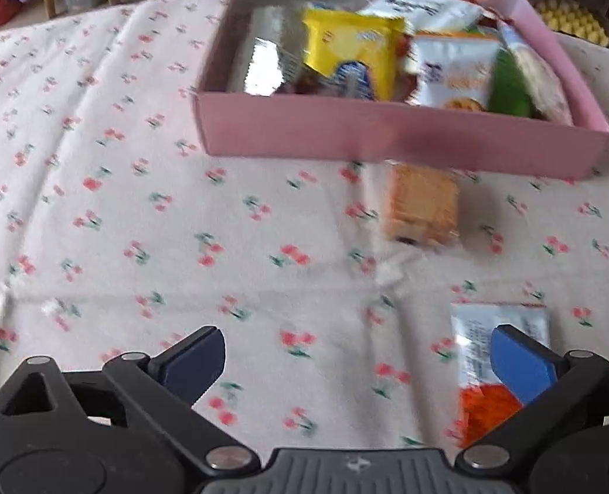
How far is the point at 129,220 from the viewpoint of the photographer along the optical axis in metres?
0.223

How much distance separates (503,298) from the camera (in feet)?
0.671

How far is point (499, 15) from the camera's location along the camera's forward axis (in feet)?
0.978

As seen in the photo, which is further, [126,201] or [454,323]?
[126,201]

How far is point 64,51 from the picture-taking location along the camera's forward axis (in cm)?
31.7

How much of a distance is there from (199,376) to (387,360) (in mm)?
95

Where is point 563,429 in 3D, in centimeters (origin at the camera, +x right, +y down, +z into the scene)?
(4.7, 3.5, 6.5)

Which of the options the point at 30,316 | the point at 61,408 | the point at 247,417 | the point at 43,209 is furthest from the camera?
the point at 43,209

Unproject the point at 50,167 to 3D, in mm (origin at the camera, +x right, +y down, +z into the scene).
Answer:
(-166, -48, 244)

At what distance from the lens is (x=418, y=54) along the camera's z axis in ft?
0.711

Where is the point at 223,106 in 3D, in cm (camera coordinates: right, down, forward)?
(-4.3, -7.2, 21.5)

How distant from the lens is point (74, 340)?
0.187 metres

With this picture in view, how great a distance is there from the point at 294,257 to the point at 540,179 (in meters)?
0.168

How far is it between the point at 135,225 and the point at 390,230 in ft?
0.437

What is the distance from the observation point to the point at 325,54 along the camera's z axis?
0.798ft

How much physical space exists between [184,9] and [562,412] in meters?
0.404

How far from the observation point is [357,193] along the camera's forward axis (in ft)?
0.781

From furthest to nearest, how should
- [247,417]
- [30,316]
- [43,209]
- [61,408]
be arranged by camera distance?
[43,209], [30,316], [247,417], [61,408]

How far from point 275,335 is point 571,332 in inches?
5.93

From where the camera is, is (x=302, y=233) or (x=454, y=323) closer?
(x=454, y=323)

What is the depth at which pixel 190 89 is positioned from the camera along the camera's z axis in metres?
0.282

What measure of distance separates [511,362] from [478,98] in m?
0.164

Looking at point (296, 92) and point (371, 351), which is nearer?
point (371, 351)
